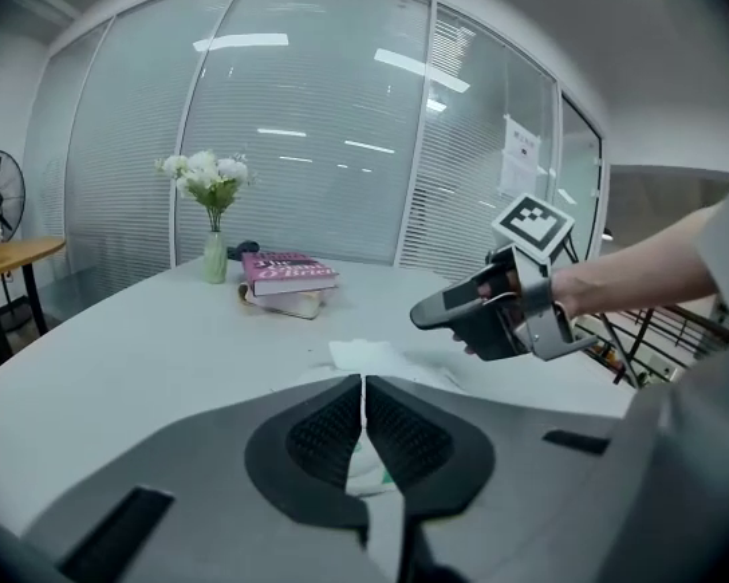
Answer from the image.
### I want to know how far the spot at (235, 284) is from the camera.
Around 45 cm.

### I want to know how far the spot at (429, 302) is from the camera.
Around 22 cm.

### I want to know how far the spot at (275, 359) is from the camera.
Around 25 cm.

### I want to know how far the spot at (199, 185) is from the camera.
Around 28 cm.

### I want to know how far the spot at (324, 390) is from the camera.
Around 9 cm.

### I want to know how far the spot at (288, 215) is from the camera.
Around 81 cm.

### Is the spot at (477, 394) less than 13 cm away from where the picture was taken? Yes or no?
No.

